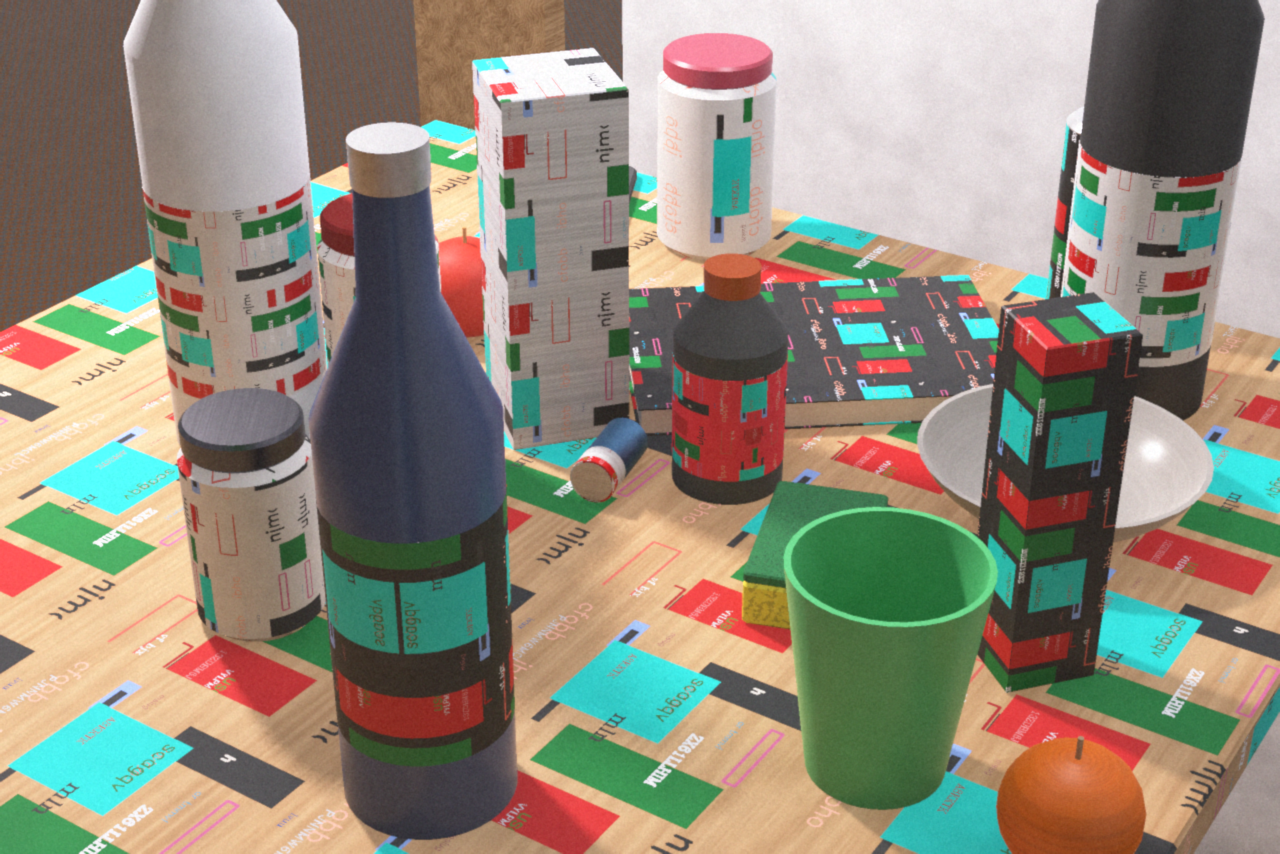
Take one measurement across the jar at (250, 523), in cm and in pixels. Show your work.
Real size: about 12.1 cm
Edges: (237, 389), (262, 640)
Size in the image = sqrt((262 - 237)^2 + (640 - 389)^2) = 252 px
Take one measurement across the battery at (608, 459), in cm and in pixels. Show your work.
Real size: about 2.6 cm
Edges: (590, 445), (627, 474)
Size in the image = sqrt((627 - 590)^2 + (474 - 445)^2) = 47 px
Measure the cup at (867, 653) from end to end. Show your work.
Real size: about 12.8 cm
Edges: (829, 795), (906, 509)
Size in the image = sqrt((906 - 829)^2 + (795 - 509)^2) = 296 px
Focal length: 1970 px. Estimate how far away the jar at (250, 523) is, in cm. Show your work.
Distance = focal length * real size / size in the image = 1970 * 12.1 / 252 = 94.6 cm
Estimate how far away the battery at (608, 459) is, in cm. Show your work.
Distance = focal length * real size / size in the image = 1970 * 2.6 / 47 = 109.0 cm
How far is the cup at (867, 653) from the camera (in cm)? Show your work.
Distance = focal length * real size / size in the image = 1970 * 12.8 / 296 = 85.2 cm
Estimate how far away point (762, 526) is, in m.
0.988
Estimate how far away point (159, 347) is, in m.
1.219
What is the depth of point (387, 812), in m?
0.829
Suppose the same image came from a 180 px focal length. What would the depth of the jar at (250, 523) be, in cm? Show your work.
Distance = focal length * real size / size in the image = 180 * 12.1 / 252 = 8.6 cm
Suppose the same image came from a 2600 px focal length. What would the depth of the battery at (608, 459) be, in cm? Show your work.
Distance = focal length * real size / size in the image = 2600 * 2.6 / 47 = 143.8 cm
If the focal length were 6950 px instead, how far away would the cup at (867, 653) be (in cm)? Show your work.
Distance = focal length * real size / size in the image = 6950 * 12.8 / 296 = 300.5 cm
